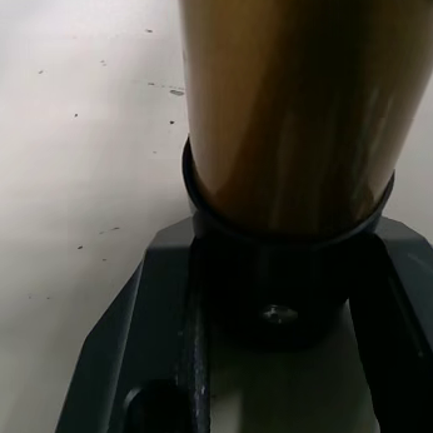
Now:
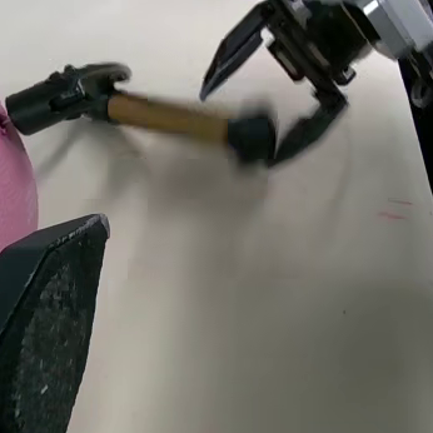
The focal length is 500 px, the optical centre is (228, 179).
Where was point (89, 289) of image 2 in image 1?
on the gripper
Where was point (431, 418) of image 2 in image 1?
out of view
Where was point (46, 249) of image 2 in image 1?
on the gripper
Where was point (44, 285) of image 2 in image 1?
on the gripper
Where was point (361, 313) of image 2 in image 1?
out of view
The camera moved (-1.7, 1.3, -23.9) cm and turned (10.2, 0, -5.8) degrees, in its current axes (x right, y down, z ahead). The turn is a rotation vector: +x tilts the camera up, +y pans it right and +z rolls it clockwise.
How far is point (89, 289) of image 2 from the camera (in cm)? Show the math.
In image 1: it moves with the camera, so can't triangulate
Depth by eye ≈ 9.1 cm
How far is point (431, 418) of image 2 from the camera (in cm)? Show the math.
In image 1: out of view, so can't triangulate
Depth by eye ≈ 22.5 cm
